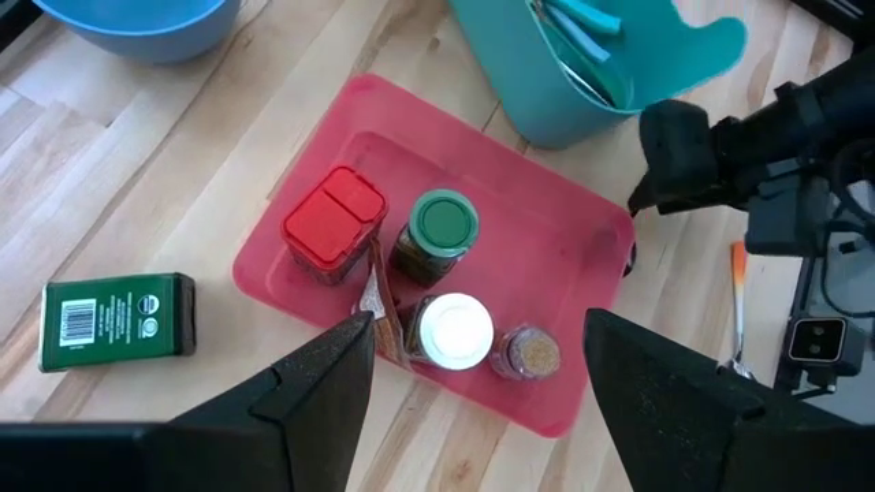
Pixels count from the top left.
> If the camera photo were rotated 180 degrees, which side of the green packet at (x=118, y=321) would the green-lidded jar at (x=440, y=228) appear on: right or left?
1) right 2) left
2)
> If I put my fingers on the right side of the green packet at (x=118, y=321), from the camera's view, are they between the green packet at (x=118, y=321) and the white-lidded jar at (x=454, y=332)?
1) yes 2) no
1)
